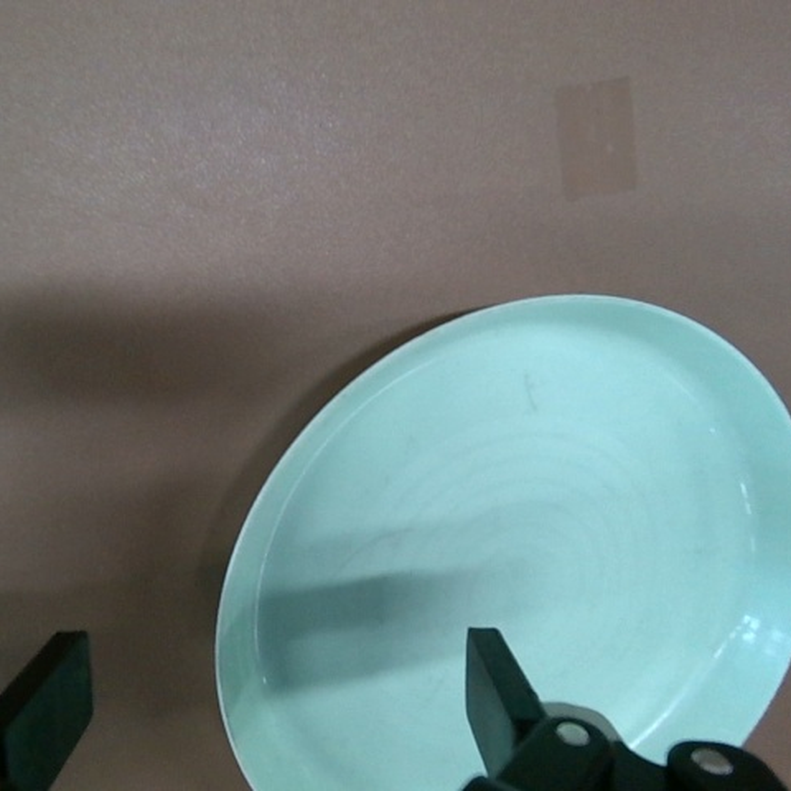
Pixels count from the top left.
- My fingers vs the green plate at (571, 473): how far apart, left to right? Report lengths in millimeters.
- 85mm right to line up with the green plate at (571, 473).
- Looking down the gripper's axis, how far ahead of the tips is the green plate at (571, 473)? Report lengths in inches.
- About 1.1in along the axis.
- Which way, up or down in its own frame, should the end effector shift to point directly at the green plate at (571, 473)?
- In the tool frame, pointing straight at the green plate at (571, 473) requires the gripper to move up.
